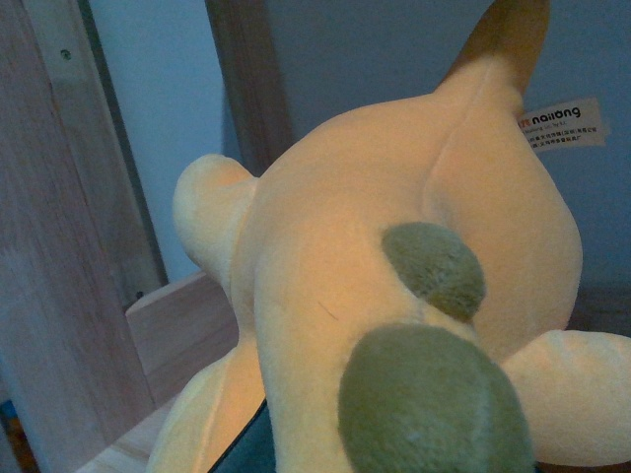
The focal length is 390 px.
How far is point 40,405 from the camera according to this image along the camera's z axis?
0.21 m

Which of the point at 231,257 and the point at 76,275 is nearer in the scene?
the point at 231,257

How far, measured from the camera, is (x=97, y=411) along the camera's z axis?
0.23 meters

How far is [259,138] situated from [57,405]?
0.27m

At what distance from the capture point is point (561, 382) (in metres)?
0.10

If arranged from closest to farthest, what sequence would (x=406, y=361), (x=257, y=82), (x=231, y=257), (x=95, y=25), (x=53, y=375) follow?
(x=406, y=361) → (x=231, y=257) → (x=53, y=375) → (x=257, y=82) → (x=95, y=25)

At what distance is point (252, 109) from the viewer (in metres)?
0.38

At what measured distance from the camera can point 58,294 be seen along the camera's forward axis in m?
0.22

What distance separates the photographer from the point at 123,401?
24.2 centimetres

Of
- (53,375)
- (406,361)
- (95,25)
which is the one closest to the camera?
(406,361)

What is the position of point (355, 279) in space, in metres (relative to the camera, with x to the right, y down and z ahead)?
(0.007, 0.007, 0.067)

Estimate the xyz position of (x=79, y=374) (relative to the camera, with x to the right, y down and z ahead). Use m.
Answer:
(-0.136, 0.077, 0.224)

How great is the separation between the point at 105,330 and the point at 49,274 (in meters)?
0.05

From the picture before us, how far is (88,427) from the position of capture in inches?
8.87

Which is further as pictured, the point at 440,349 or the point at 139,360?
the point at 139,360

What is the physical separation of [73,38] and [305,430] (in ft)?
2.12

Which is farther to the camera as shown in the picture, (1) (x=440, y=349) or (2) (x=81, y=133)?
(2) (x=81, y=133)

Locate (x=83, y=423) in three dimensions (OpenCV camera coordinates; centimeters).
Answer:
(-13.3, 10.5, 22.3)

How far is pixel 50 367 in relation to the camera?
0.696 feet

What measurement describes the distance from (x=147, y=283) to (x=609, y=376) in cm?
57.6

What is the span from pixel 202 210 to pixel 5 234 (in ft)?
0.43

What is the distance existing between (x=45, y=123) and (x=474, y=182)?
0.746 feet

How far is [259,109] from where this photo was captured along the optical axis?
38.2 centimetres
